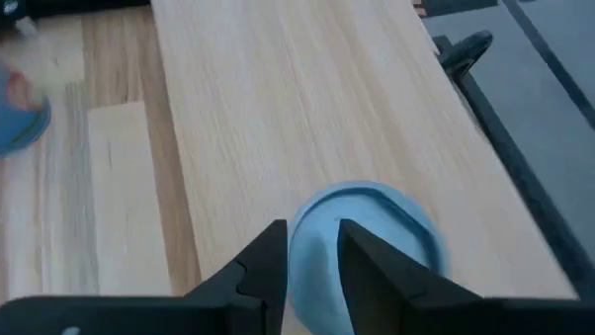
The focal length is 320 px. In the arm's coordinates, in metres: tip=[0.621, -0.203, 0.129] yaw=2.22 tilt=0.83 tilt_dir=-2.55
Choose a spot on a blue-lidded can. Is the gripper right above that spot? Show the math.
Blue-lidded can: at (320, 267)
Where the gripper would land: (302, 255)
Error right in the image: about 0.008 m
Error up in the image: about -0.005 m
Image right, in the arm's axes = (cos(yaw), sin(yaw)) = (cos(2.22), sin(2.22)) = (-0.605, 0.797)
Image up, in the arm's axes = (-sin(yaw), cos(yaw)) = (-0.797, -0.605)
Move = error right * image right + error up * image up = 0.008 * (-0.605, 0.797) + (-0.005) * (-0.797, -0.605) = (-0.001, 0.009) m
Goal = tip + move = (0.621, -0.203) + (-0.001, 0.009) = (0.620, -0.194) m
Length of the move = sqrt((-0.001)^2 + 0.009^2) = 0.009 m
Lined up (within 0.02 m)? 0.009 < 0.02, so yes
